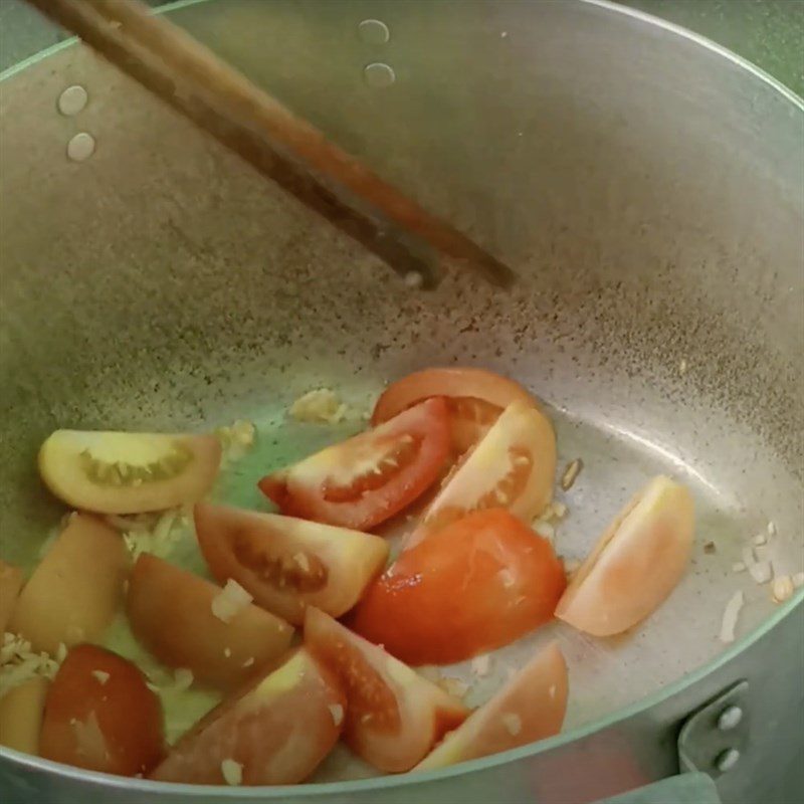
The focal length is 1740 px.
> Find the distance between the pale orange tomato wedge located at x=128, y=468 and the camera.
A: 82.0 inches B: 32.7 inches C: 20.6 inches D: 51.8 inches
C
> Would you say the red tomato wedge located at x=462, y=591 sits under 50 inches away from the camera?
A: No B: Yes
B
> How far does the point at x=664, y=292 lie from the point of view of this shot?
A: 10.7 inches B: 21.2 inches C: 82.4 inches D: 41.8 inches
B
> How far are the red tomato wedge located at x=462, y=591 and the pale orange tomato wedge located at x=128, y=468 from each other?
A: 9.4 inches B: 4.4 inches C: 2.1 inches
B
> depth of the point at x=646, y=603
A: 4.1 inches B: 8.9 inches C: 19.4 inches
C
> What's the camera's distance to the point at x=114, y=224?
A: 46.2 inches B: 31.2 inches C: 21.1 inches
C
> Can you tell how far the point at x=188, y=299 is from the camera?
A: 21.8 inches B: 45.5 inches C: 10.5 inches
A
